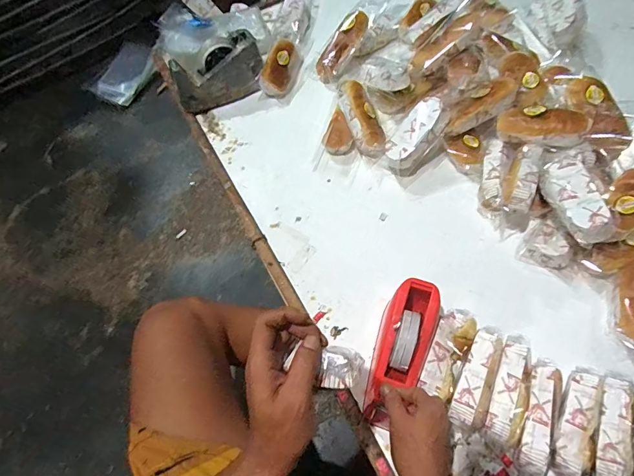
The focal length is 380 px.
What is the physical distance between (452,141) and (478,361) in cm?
41.5

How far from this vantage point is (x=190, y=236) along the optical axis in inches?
41.54

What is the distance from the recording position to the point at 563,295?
0.62m

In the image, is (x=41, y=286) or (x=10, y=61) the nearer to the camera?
(x=41, y=286)

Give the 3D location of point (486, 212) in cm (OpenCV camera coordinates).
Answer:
(31.0, -4.7, 68.6)

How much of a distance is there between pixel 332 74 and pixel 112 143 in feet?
2.73

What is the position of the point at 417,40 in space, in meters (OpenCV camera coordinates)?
(0.222, -0.436, 0.835)

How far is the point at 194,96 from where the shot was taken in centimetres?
83.4

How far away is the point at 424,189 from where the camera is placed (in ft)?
2.40

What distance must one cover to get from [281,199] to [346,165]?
0.15 m

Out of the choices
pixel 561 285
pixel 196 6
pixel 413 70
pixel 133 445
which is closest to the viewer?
pixel 133 445

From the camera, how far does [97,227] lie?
1.11 metres

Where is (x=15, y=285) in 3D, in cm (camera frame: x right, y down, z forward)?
(-80.8, 12.7, 105.2)

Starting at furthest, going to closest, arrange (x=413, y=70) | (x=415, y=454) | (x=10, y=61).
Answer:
1. (x=10, y=61)
2. (x=413, y=70)
3. (x=415, y=454)

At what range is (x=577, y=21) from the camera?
81.4 centimetres

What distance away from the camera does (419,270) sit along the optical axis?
2.159 feet

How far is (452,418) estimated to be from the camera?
0.51m

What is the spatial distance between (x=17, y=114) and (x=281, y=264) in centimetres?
130.3

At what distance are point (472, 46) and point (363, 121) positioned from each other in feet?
0.83

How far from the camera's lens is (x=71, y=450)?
3.014 ft

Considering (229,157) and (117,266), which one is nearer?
(229,157)

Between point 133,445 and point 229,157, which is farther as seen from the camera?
point 229,157

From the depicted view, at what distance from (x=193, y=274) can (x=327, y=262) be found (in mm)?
471
